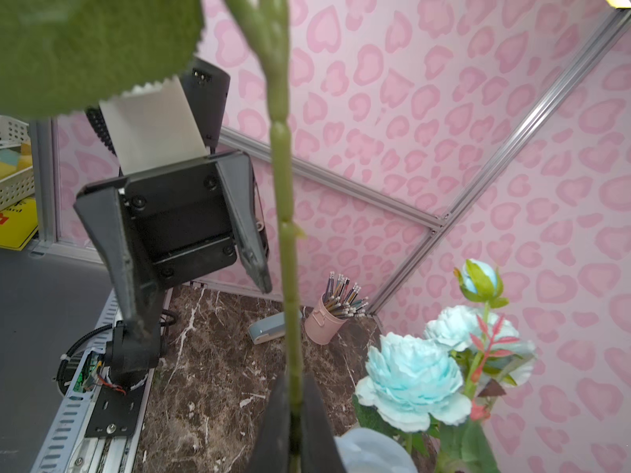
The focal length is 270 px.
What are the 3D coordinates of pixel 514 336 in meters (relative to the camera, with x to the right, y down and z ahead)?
(0.145, 0.068, 0.209)

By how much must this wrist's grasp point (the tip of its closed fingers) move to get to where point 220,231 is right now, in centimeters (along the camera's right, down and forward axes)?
(-5.7, -5.4, 8.0)

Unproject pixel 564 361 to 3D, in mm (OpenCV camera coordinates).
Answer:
(510, 241, 594)

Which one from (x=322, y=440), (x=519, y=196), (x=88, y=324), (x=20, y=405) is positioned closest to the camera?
(x=322, y=440)

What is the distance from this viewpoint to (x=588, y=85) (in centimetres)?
66.6

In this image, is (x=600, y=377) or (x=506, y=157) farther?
(x=506, y=157)

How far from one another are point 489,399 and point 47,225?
843mm

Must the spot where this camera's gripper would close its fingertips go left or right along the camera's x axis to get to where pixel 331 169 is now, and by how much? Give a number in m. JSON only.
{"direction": "right", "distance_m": 0.046}

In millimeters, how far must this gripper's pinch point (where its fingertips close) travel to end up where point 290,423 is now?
20

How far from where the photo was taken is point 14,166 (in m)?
0.628

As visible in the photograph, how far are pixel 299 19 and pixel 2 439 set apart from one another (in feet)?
2.612

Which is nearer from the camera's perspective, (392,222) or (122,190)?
(122,190)

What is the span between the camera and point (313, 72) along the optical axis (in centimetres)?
56.0

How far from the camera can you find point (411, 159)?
735 millimetres

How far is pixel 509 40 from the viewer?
2.030 ft

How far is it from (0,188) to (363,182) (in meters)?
0.871

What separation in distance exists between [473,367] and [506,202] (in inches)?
27.82

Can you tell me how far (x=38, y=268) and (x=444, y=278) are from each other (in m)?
1.053

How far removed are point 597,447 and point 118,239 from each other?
2.668 ft

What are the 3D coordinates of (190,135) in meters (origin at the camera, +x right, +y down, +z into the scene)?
(-0.078, -0.058, 0.158)

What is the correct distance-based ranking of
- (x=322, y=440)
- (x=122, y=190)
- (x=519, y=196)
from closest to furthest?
1. (x=322, y=440)
2. (x=122, y=190)
3. (x=519, y=196)

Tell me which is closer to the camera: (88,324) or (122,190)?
(122,190)

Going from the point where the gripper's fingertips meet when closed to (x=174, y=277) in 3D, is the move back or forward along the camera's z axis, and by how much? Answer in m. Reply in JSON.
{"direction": "forward", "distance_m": 0.070}

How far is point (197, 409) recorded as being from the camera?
19.64 inches

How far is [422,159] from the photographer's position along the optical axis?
743 millimetres

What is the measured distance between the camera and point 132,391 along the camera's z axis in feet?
1.506

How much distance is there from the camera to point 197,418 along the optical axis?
48.8 cm
